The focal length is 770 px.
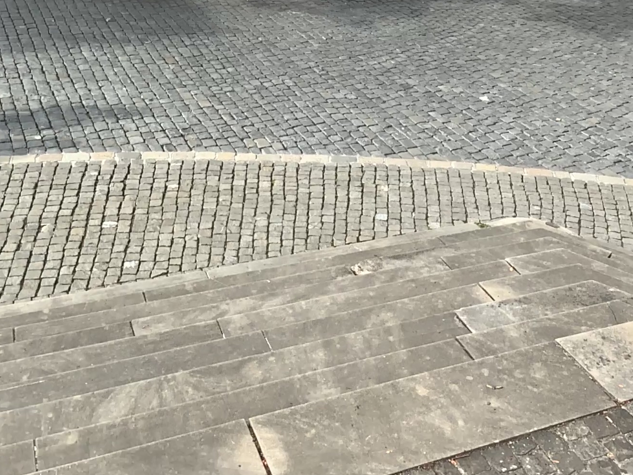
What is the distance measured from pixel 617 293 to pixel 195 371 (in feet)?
6.20

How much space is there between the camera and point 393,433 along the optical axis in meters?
2.39

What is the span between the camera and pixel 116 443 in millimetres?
2405

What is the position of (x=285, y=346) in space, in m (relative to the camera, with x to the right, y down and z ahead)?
(-0.13, 0.45, 3.21)

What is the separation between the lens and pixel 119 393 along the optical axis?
2.82m

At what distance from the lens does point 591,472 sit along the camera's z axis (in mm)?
2296

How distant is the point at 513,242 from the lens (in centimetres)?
470

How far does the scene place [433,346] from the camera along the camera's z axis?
295 centimetres

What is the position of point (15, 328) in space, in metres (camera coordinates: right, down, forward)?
(-1.53, 0.46, 3.99)

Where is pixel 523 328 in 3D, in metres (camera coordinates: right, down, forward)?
(0.81, 0.36, 2.98)

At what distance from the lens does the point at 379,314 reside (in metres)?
3.49

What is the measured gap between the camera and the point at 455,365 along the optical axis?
2776 mm

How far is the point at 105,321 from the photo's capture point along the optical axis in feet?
12.9

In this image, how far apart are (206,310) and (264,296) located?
1.13 ft
